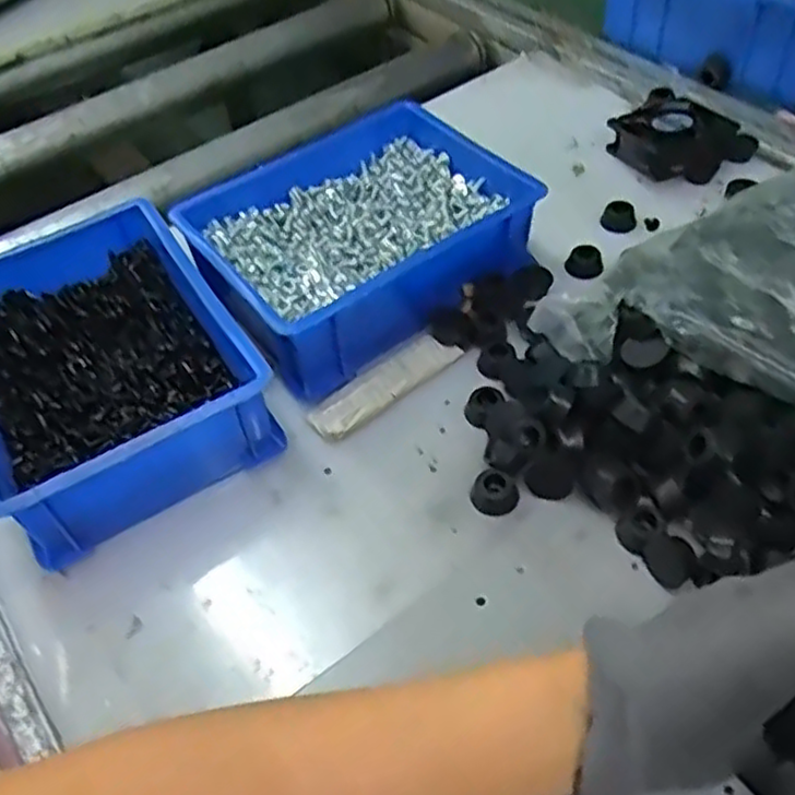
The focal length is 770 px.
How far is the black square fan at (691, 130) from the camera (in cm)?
57.7
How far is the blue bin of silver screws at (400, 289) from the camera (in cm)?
50.4
